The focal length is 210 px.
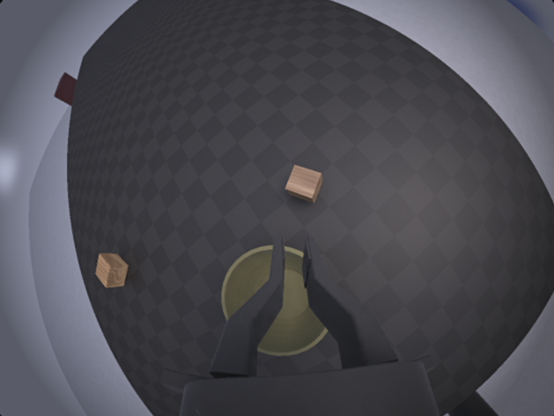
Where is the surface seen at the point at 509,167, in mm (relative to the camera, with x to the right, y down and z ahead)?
(263, -47, 136)

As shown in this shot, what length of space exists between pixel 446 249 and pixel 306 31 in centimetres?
32.1

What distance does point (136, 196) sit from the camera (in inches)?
9.99

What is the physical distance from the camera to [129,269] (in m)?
0.239

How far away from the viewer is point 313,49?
22.1 centimetres

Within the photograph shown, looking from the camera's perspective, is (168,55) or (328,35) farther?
(168,55)

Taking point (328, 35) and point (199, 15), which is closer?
point (328, 35)

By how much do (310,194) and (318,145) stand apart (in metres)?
0.057

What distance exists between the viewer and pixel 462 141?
15.8 cm

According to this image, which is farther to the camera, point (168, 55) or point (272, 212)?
point (168, 55)

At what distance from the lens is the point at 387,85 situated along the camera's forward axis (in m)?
0.189

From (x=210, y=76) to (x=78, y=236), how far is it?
388 mm

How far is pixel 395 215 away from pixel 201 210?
19.2cm

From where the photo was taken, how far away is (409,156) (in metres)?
0.173

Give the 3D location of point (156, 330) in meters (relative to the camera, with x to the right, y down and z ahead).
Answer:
(-0.154, 0.157, 0.213)

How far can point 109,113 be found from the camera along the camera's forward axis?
33.1 cm

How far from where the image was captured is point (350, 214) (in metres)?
0.180
